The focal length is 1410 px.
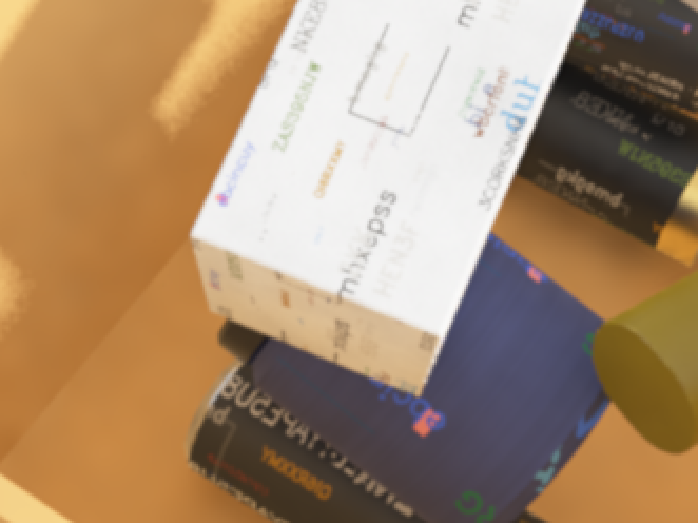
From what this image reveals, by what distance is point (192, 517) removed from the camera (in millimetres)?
538

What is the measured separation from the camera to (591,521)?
545 mm

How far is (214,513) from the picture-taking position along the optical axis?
1.768 feet

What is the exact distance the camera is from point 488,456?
1.386ft

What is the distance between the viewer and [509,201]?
621 mm
